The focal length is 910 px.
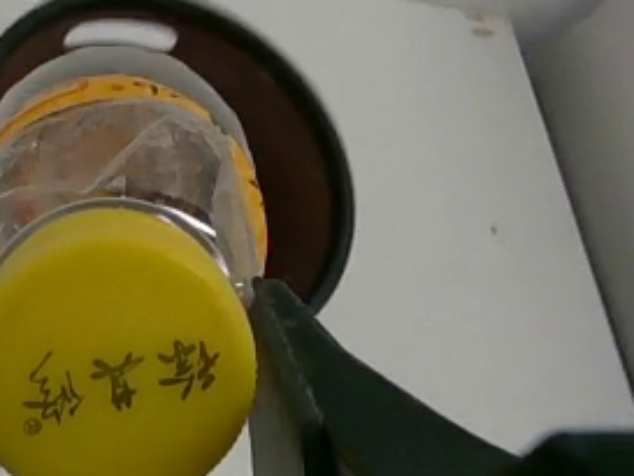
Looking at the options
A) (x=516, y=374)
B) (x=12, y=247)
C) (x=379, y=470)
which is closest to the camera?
(x=379, y=470)

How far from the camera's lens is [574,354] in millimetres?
845

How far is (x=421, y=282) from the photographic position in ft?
2.58

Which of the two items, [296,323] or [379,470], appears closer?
[379,470]

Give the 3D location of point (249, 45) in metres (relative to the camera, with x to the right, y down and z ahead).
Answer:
(-0.035, -0.099, 0.465)

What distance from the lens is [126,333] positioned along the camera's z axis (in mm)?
96

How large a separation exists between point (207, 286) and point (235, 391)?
0.041ft

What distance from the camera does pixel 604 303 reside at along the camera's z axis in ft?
3.09

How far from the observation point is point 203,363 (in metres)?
0.10

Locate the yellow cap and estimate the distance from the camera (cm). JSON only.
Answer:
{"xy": [114, 349], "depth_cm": 9.6}

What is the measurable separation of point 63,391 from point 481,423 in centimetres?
69.4

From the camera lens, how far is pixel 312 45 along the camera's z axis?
0.83m

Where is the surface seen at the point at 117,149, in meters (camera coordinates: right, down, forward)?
(-0.029, -0.013, 0.128)

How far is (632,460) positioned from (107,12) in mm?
431

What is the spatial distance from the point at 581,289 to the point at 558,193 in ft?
0.32

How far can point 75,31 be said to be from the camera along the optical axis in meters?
0.43

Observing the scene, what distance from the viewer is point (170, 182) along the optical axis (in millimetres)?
123

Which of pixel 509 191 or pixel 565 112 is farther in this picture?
pixel 565 112
